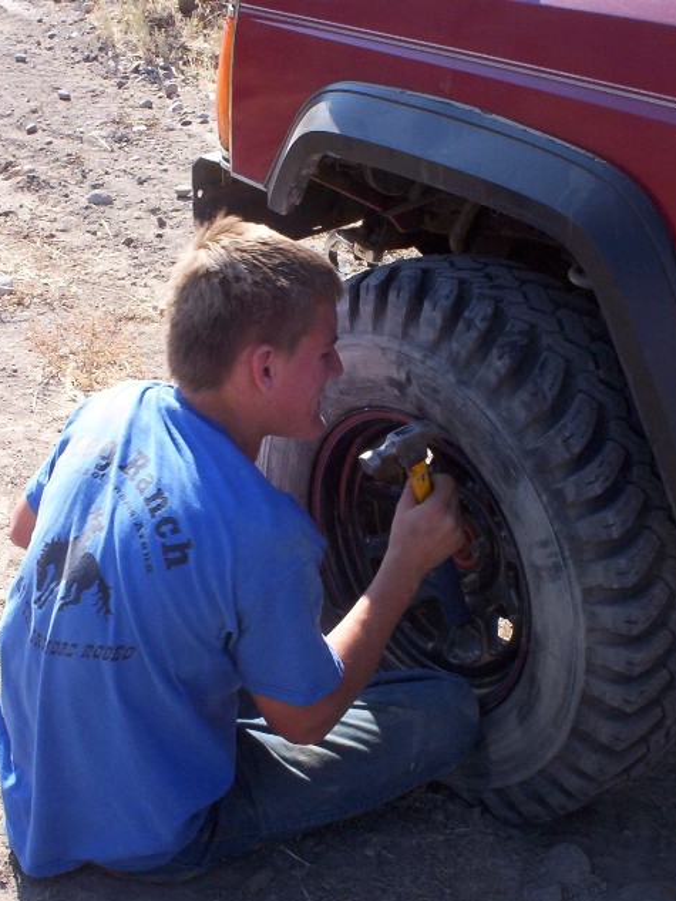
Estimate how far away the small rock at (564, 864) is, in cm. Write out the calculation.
Opposite edges: (542, 866), (591, 866)
True span ≈ 10.7 cm
Apparent span = 591 - 542 = 49 px
Focal length ≈ 1240 px
Depth = focal length · true span / apparent span = 1240 · 10.7 / 49 = 270.8 cm
